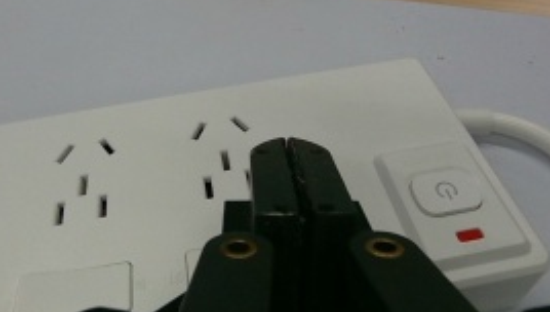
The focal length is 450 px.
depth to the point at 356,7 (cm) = 23.1
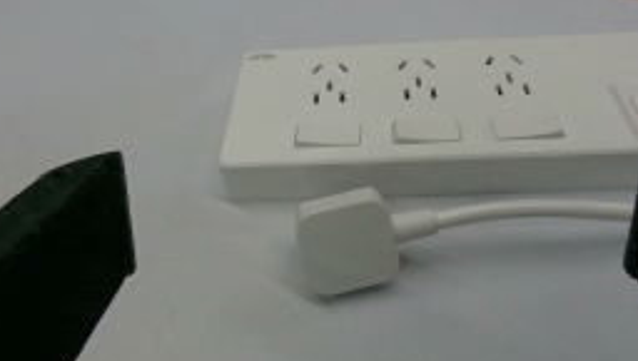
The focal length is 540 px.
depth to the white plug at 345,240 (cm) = 20.3
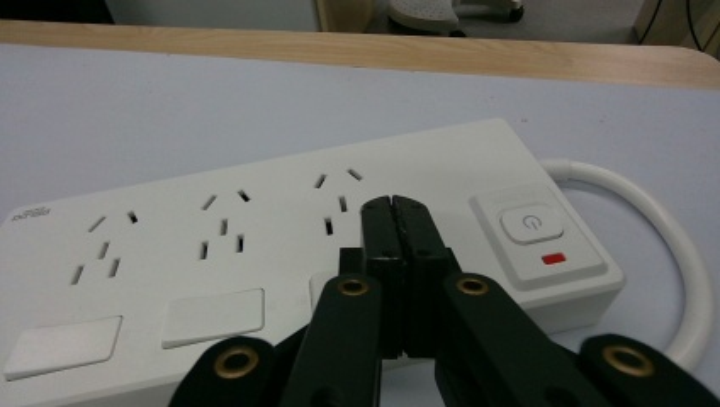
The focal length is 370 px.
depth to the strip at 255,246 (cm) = 12.6
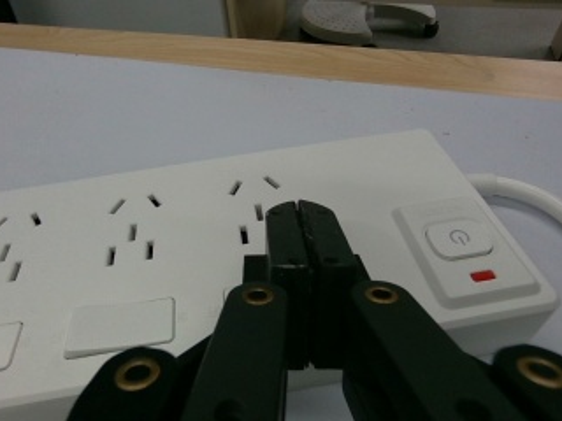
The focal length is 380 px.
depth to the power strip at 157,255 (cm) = 12.1
